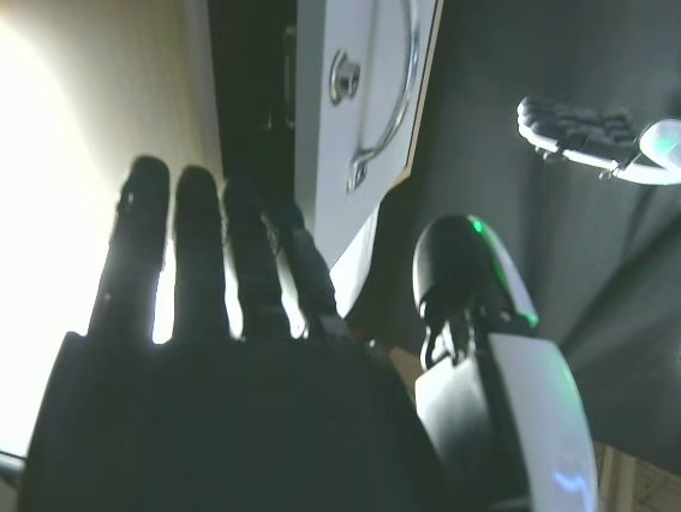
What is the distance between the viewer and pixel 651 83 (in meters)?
0.734

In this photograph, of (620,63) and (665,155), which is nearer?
(665,155)

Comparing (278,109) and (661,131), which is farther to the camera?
(661,131)

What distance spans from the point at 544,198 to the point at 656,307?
347mm

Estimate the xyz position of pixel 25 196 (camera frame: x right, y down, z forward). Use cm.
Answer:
(-24.3, -4.6, 30.7)

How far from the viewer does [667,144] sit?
339mm

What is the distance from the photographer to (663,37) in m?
0.705

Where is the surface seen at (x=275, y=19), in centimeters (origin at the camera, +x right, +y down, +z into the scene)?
(-2.7, -9.9, 17.6)

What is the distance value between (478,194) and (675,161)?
621 mm

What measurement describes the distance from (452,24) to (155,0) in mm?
811

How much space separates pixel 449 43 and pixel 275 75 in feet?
2.640

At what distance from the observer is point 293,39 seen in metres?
0.177

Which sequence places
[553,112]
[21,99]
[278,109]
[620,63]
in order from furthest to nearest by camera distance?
[620,63] > [553,112] > [21,99] > [278,109]

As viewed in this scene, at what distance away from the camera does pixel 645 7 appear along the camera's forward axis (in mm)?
701

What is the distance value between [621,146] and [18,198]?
54.0 cm

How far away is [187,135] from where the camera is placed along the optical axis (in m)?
0.220

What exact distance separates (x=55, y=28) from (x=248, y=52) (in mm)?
133

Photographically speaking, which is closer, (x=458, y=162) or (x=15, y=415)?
(x=15, y=415)

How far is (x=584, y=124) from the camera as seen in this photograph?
42.6 centimetres

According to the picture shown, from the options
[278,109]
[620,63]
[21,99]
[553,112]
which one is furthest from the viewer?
[620,63]

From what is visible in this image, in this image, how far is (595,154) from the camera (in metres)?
0.408

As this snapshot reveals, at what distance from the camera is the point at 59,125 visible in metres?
0.277

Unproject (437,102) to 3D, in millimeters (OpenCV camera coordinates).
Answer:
(215, -338, 923)
